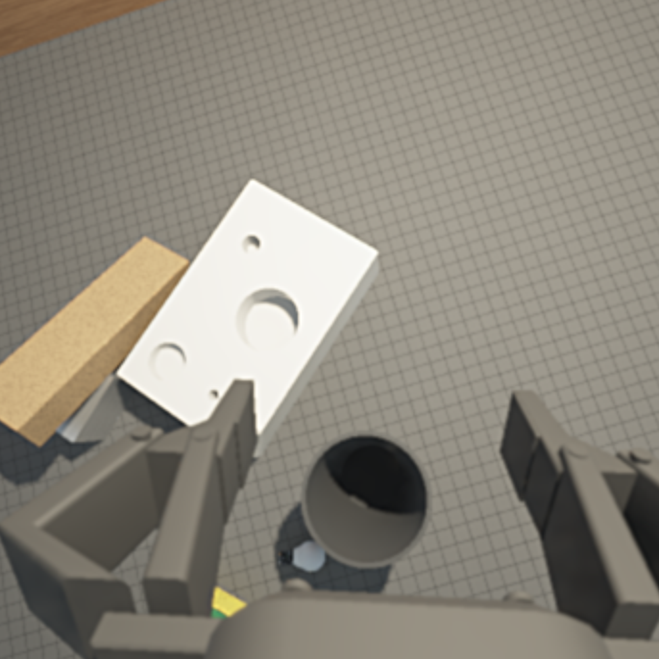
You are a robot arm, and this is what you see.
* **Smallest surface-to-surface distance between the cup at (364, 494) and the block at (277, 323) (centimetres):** 5.6
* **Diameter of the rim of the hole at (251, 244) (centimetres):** 1.7
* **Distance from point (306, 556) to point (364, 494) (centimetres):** 6.7
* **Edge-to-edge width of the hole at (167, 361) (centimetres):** 3.2
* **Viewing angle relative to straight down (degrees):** 13
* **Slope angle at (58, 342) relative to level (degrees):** 24
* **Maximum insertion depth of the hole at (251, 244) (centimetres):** 1.8
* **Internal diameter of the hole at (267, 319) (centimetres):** 5.4
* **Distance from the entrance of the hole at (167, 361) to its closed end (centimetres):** 1.3
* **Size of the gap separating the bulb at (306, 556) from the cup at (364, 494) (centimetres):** 3.9
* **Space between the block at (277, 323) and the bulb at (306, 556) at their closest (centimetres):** 7.9
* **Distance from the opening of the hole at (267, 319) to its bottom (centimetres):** 2.9
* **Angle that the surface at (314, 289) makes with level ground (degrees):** 0
